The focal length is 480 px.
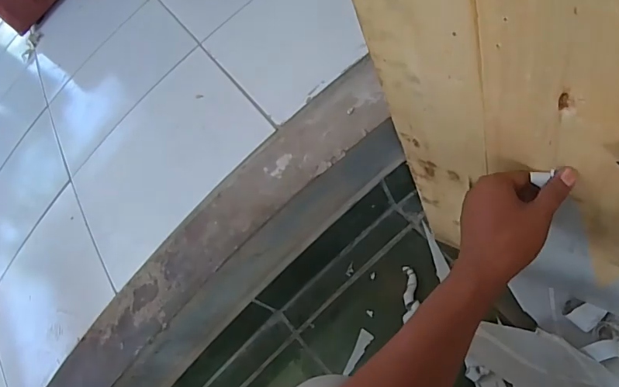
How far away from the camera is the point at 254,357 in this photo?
35.96 inches

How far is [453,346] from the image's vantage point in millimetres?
368

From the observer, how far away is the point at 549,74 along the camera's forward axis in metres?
0.32

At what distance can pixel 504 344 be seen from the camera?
2.384 feet

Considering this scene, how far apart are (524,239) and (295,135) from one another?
0.49 m

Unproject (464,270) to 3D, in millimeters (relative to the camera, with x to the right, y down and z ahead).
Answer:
(129, 63, 379)

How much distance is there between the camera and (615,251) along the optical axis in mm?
478

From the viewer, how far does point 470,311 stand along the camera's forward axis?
0.37 metres

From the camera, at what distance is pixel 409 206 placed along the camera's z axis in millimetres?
927

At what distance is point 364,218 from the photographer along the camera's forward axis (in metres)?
0.90

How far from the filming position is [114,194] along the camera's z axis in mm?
897

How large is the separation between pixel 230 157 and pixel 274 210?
0.463ft

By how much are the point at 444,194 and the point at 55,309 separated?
77.8 cm

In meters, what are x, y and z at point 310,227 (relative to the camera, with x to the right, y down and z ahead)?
(0.002, 0.056, 0.809)

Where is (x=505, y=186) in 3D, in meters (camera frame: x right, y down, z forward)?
(0.174, -0.009, 0.404)
